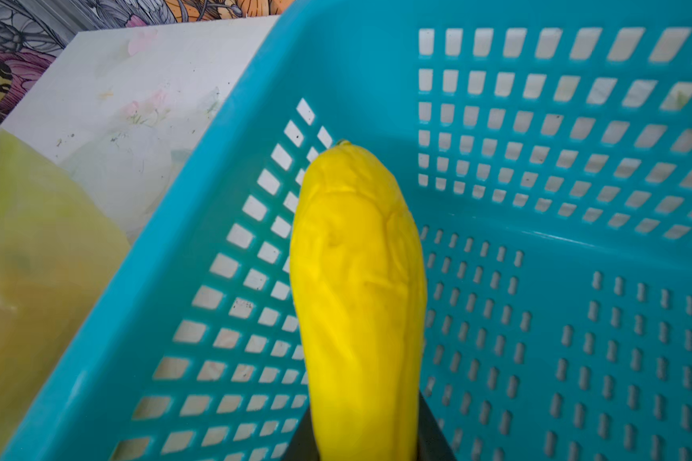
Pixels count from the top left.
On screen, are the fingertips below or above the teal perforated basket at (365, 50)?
In the picture, the fingertips are below the teal perforated basket at (365, 50).

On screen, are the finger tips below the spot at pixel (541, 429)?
No.

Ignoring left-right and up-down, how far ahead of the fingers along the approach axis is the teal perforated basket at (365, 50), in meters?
0.069 meters from the fingertips.

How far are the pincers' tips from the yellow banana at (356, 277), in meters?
0.049 meters from the fingertips.

